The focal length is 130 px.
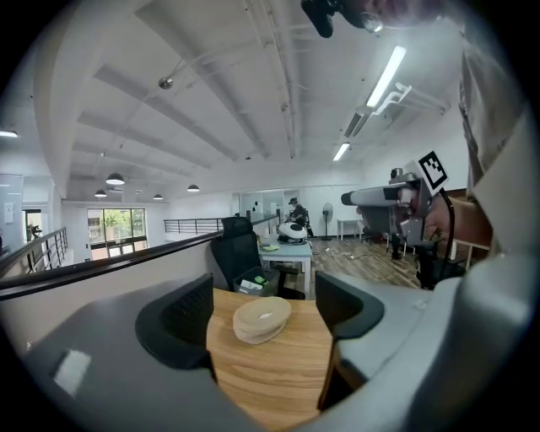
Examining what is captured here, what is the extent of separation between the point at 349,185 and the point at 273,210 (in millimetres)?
3515

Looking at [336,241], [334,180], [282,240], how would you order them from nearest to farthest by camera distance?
[282,240] → [336,241] → [334,180]

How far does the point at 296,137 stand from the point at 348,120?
154.9 cm

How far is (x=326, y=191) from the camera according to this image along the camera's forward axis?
505.2 cm

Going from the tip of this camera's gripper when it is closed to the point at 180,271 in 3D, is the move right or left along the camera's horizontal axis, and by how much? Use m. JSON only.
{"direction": "left", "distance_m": 0.535}

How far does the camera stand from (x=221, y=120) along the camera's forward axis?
2964mm

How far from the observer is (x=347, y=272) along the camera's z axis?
2098mm

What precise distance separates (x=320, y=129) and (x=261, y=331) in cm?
440.5

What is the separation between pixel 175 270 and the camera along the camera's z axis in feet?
2.013

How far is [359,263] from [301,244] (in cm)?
189.7

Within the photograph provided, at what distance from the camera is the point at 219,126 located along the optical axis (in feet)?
10.731

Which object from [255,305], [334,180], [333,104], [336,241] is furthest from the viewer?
[334,180]

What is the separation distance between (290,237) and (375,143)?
4.584 m

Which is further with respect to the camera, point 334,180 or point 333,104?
point 334,180

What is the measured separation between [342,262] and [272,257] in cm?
221.0

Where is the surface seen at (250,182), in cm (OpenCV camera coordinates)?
(-81.5, -147.8, 580.6)

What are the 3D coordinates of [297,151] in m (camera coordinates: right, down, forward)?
(1.136, -2.403, 4.503)

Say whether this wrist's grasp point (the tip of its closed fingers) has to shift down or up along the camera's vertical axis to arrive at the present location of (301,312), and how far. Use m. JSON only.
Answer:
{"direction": "down", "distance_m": 0.380}

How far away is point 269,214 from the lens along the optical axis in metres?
5.871

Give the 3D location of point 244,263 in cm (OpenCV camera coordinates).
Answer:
(-20.9, 44.3, 108.6)

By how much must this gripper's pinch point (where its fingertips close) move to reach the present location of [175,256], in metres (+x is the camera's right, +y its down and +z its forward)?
(-0.542, 0.191, 0.519)

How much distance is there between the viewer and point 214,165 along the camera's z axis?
605.0cm

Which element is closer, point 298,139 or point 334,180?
point 298,139

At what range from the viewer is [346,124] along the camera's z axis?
276.4 cm

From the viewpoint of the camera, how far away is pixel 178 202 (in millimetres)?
6427

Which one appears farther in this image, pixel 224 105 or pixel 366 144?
pixel 366 144

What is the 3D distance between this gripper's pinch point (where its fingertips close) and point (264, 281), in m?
1.141
